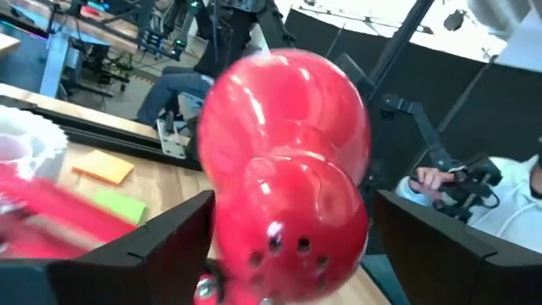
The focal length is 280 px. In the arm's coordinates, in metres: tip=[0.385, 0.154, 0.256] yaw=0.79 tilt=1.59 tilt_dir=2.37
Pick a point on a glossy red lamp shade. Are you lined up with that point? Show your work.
Glossy red lamp shade: at (284, 142)
Spot straight below the gripper: (298, 202)
Gap right in the image ≈ -0.013 m
Gap up in the image ≈ 0.008 m
Image right, in the arm's axes = (cos(yaw), sin(yaw)) = (cos(0.79), sin(0.79)) = (0.704, 0.710)
Image up, in the arm's axes = (-sin(yaw), cos(yaw)) = (-0.710, 0.704)
Move = gap right × image right + gap up × image up = -0.013 × (0.704, 0.710) + 0.008 × (-0.710, 0.704) = (-0.015, -0.004) m
Target = tip + move = (0.385, 0.154) + (-0.015, -0.004) = (0.370, 0.150) m
Length of the move = √((-0.015)² + (-0.004)²) = 0.016 m
Lined up (within 0.02 m)? 0.016 < 0.02, so yes
